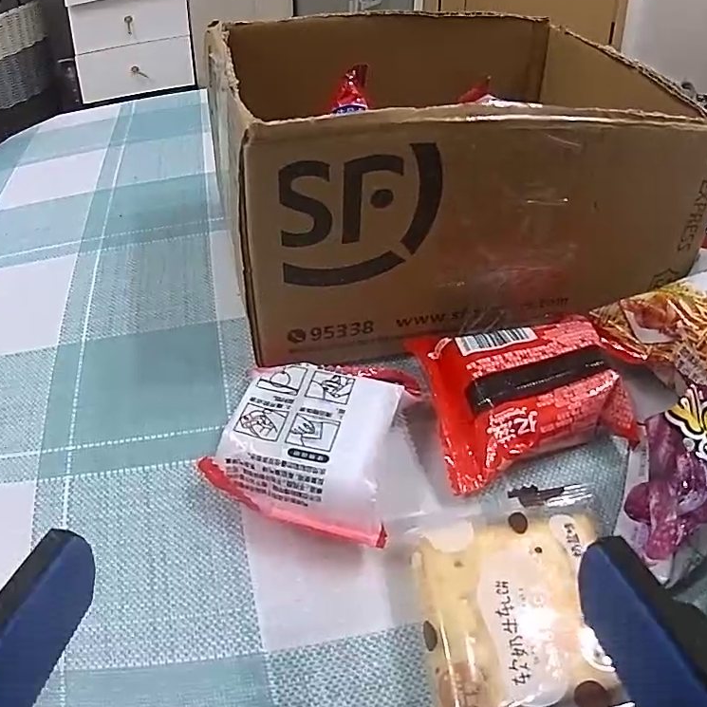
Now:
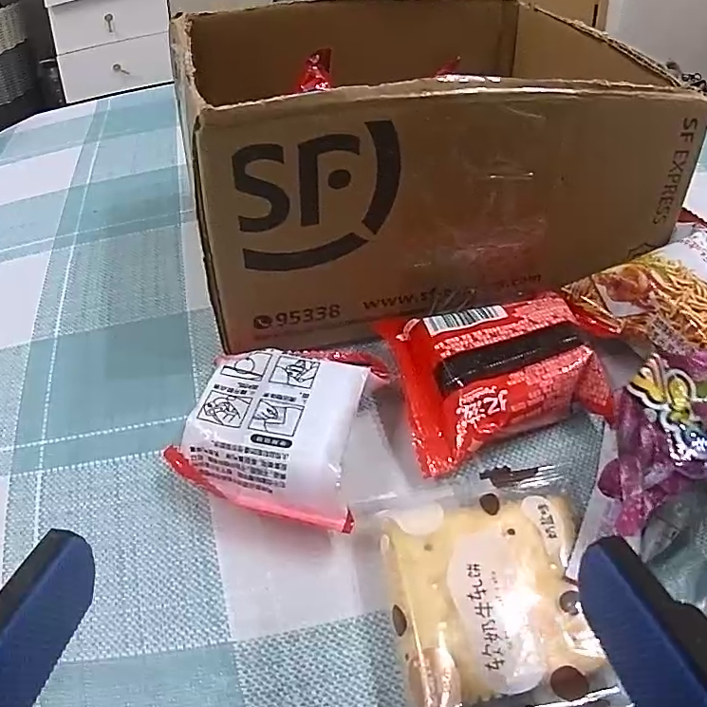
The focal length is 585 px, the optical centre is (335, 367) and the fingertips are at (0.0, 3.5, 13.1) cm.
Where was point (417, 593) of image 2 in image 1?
[448, 609]
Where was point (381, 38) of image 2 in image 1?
[415, 56]
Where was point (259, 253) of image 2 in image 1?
[299, 268]
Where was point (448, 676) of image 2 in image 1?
[477, 689]
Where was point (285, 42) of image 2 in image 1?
[321, 56]
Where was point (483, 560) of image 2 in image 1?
[511, 577]
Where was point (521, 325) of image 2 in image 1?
[550, 347]
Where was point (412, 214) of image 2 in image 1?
[449, 235]
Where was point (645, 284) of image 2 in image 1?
[673, 312]
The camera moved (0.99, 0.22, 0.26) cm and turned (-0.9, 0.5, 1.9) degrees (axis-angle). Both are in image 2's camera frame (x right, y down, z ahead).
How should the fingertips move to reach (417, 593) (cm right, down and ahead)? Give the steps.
Same point in image 1: (448, 609)
Lens distortion: too large to triangulate
Depth: about 14.3 cm
Right of the camera: about 2.1 cm
Down from the camera: about 5.9 cm
From the fingertips = (right, down, depth) - fingertips = (2.1, 5.9, 14.3) - (0.0, 3.5, 13.1) = (2.1, 2.4, 1.2) cm
If I closed now, would that point be between the fingertips? no
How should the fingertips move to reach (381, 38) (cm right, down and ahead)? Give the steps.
Same point in image 1: (415, 56)
Lens distortion: too large to triangulate
Depth: about 27.7 cm
Right of the camera: about 2.5 cm
Down from the camera: about -17.6 cm
From the fingertips = (right, down, depth) - fingertips = (2.5, -17.6, 27.7) - (0.0, 3.5, 13.1) = (2.5, -21.1, 14.6) cm
If I closed now, would that point be between the fingertips? no
